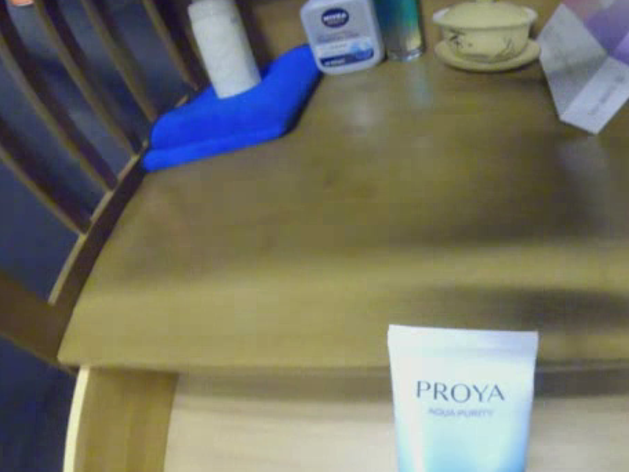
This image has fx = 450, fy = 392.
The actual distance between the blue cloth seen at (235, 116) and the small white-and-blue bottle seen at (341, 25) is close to 12.3 cm.
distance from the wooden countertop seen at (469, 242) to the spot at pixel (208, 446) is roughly 25.2 cm
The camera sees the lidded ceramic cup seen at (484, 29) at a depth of 28.8 cm.
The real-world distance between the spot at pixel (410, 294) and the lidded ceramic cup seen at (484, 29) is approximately 24.3 cm.
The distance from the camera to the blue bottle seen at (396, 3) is 33.6 cm.
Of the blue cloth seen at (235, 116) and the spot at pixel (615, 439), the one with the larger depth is the blue cloth seen at (235, 116).
